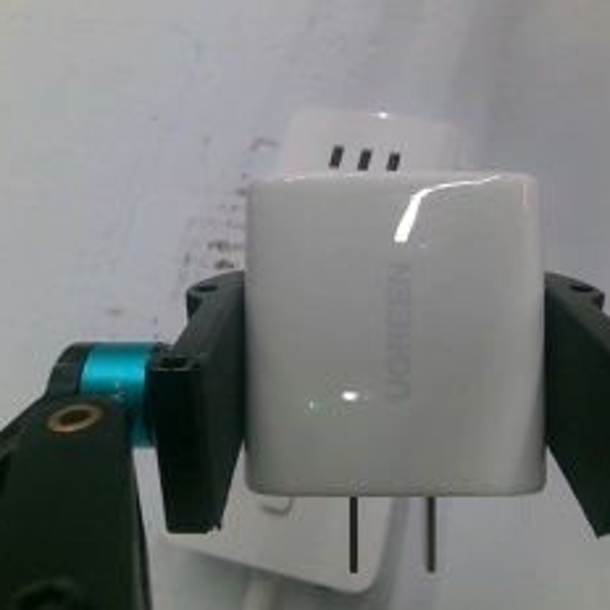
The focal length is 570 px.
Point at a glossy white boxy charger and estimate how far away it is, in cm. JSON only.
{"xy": [393, 295], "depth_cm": 9.3}
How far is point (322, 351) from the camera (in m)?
0.093
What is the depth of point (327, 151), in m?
0.280
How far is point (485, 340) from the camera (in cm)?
9.2
